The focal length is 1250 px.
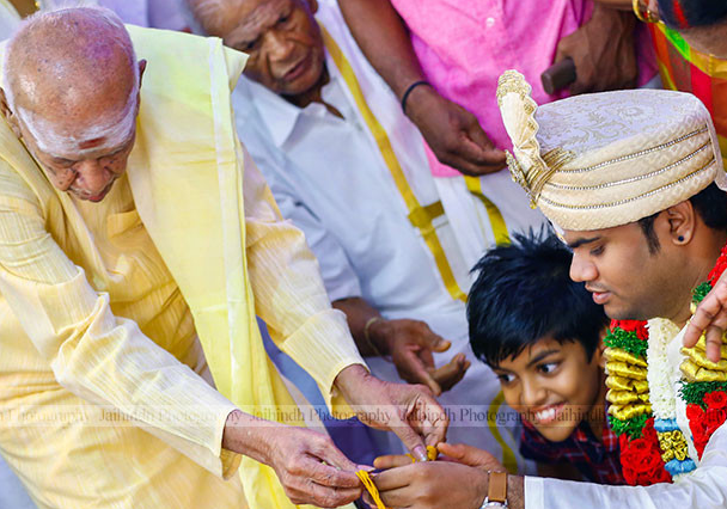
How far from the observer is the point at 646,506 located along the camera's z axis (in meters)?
2.66

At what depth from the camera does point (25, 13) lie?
3.71m

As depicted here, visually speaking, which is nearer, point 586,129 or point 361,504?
point 586,129

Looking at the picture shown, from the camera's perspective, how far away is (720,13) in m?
2.74

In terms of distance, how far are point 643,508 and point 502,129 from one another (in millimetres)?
1426

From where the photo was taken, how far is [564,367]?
11.4ft

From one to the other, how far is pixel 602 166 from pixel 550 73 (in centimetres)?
82

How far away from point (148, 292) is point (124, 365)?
0.31 m

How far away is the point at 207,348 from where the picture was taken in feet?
11.1

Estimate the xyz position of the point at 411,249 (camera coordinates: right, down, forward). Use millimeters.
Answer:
(146, -16, 3789)

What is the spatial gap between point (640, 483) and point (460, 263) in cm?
90

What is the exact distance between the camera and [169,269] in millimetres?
3438

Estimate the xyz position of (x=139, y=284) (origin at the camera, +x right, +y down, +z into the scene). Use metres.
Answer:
(-0.61, 0.08, 3.44)

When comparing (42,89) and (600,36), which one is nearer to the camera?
(42,89)

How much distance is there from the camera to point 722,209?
300cm

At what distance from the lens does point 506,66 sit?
3.70 m

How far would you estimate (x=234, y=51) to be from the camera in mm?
3486

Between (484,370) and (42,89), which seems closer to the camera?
(42,89)

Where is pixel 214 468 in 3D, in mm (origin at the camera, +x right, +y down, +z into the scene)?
(-384, 554, 3224)

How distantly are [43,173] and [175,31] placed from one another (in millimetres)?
610

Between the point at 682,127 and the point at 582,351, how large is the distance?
835 millimetres
